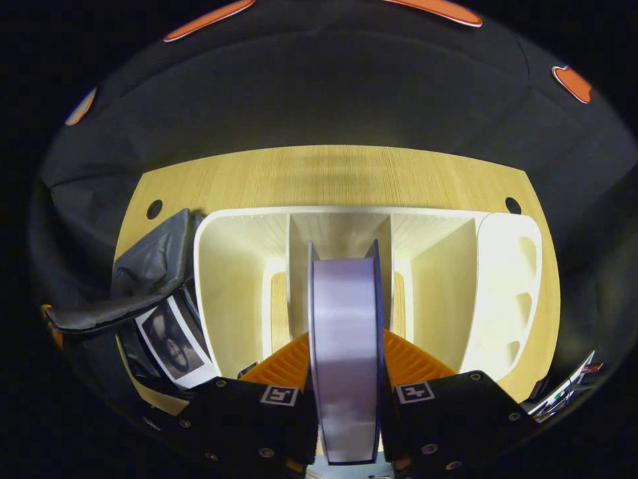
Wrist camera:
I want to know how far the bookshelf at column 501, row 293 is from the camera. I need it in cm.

Roughly 13.6 centimetres.

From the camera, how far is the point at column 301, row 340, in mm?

I'd estimate 121 millimetres.

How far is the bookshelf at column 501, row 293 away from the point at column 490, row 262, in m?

It comes to 0.038 metres.

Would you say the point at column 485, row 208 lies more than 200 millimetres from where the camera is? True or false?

true

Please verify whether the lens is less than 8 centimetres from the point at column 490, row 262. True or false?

false

